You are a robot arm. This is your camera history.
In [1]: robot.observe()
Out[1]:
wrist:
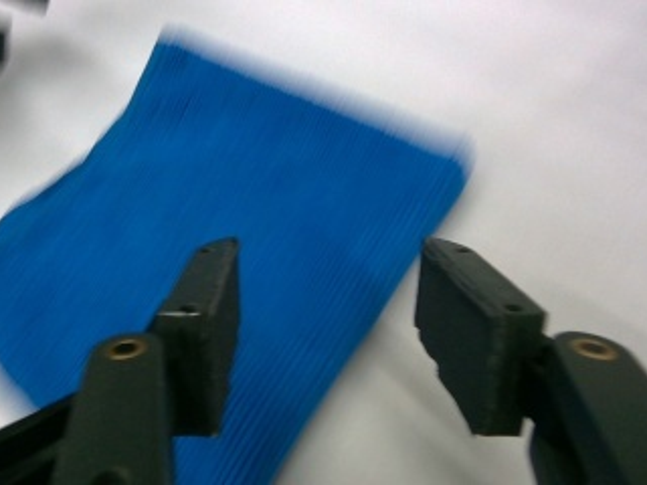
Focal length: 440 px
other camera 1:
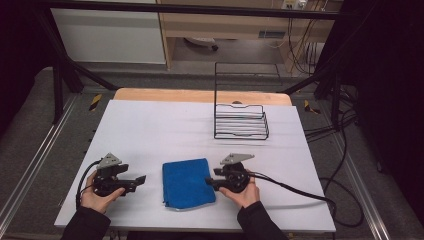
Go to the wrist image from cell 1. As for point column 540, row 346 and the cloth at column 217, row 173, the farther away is the cloth at column 217, row 173.
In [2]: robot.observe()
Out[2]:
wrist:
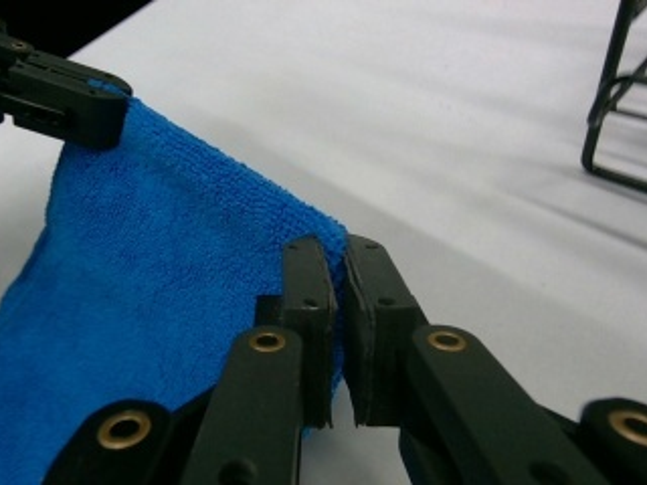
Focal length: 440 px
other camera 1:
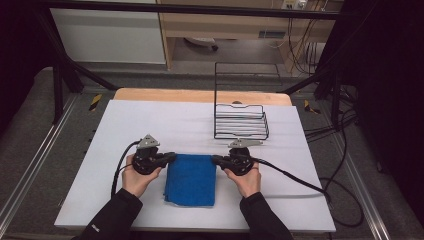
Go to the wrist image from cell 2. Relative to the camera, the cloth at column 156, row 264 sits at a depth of 164 millimeters.
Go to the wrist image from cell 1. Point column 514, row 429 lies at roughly 76 millimeters from the camera.
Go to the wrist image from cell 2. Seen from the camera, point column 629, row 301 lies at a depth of 158 millimeters.
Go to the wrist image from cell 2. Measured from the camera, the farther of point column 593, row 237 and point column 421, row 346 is point column 593, row 237.
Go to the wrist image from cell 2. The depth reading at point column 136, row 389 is 154 millimeters.
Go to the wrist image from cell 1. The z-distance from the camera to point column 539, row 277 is 146 millimeters.
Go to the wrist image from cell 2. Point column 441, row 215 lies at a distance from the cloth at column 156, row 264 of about 123 millimeters.
